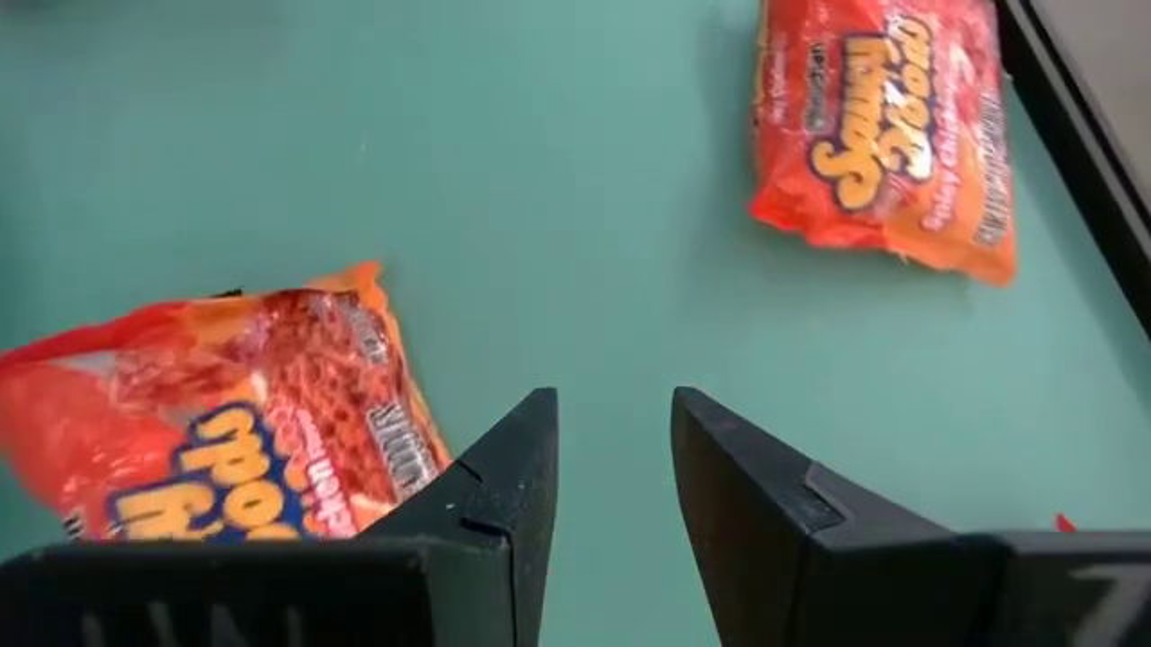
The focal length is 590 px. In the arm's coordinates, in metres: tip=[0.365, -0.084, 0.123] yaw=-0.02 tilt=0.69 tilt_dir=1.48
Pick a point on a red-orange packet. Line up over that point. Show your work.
Red-orange packet: pixel (236, 432)
Going straight down, the gripper lands at: (581, 477)
Offset right in the picture ≈ -0.108 m
Offset up in the picture ≈ 0.008 m
Picture right, in the arm's axes = (cos(yaw), sin(yaw)) = (cos(-0.02), sin(-0.02)) = (1.000, -0.020)
Picture up, in the arm's axes = (-sin(yaw), cos(yaw)) = (0.020, 1.000)
Move = offset right × picture right + offset up × picture up = -0.108 × (1.000, -0.020) + 0.008 × (0.020, 1.000) = (-0.108, 0.010) m
Target = tip + move = (0.365, -0.084) + (-0.108, 0.010) = (0.257, -0.074) m
Distance to move = √((-0.108)² + 0.010²) = 0.108 m
Lined up before moving (within 0.02 m)? 0.108 ≥ 0.02, so no
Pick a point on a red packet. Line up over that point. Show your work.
Red packet: pixel (892, 124)
Going straight down, the gripper lands at: (581, 477)
Offset right in the picture ≈ 0.122 m
Offset up in the picture ≈ 0.135 m
Picture right, in the arm's axes = (cos(yaw), sin(yaw)) = (cos(-0.02), sin(-0.02)) = (1.000, -0.020)
Picture up, in the arm's axes = (-sin(yaw), cos(yaw)) = (0.020, 1.000)
Move = offset right × picture right + offset up × picture up = 0.122 × (1.000, -0.020) + 0.135 × (0.020, 1.000) = (0.125, 0.133) m
Target = tip + move = (0.365, -0.084) + (0.125, 0.133) = (0.490, 0.049) m
Distance to move = √(0.125² + 0.133²) = 0.183 m
Lined up before moving (within 0.02 m)? 0.183 ≥ 0.02, so no
